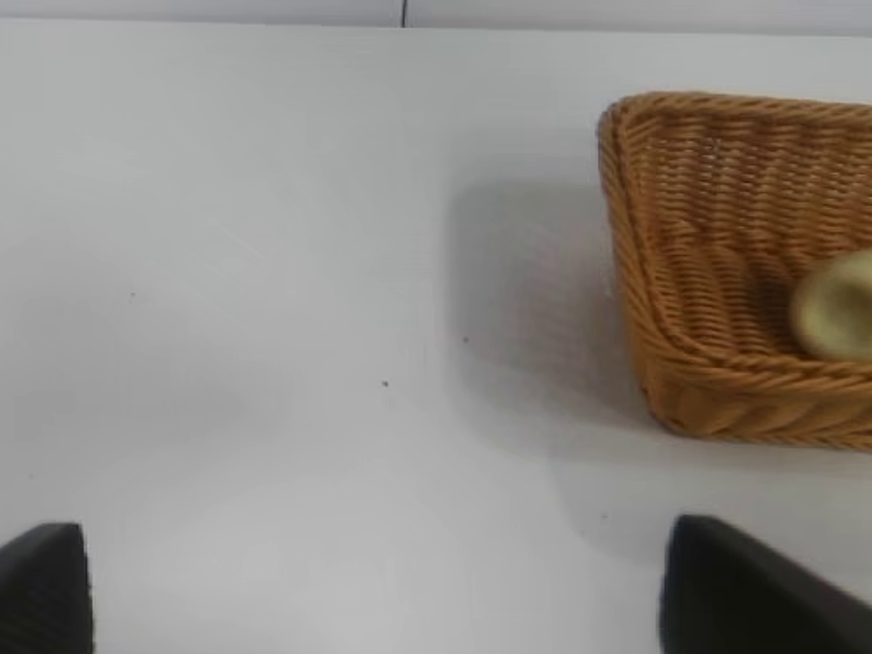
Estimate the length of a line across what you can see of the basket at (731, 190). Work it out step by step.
True size ≈ 17.9 cm
Edges: (767, 100), (767, 442)
Apparent size = 442 - 100 = 342 px
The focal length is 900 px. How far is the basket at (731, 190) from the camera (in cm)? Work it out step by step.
Distance = focal length × true size / apparent size = 900 × 17.9 / 342 = 47.1 cm
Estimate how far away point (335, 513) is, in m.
0.411
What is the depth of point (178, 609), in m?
0.379
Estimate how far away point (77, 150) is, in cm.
55.5
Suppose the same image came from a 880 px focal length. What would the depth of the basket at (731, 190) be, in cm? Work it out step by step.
Distance = focal length × true size / apparent size = 880 × 17.9 / 342 = 46.1 cm
